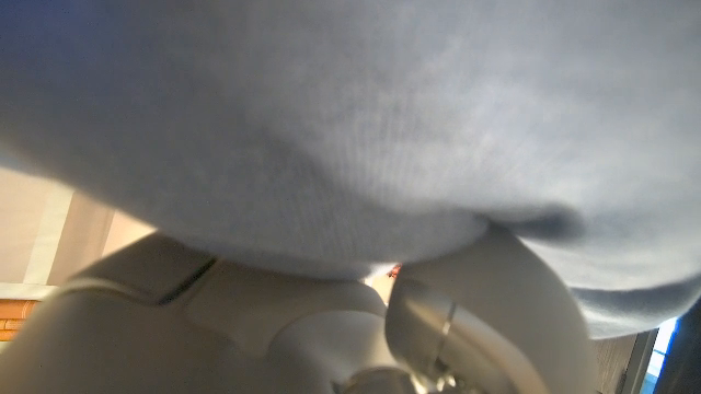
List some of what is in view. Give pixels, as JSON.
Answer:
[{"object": "hoodie", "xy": [362, 120]}]

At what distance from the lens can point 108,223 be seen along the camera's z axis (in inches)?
11.99

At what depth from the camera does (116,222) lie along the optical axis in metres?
0.309

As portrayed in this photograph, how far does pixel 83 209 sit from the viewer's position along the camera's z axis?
289mm

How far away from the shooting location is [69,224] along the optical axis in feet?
0.936

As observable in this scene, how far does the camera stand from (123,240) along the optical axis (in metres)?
0.317

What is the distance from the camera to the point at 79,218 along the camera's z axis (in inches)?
11.36
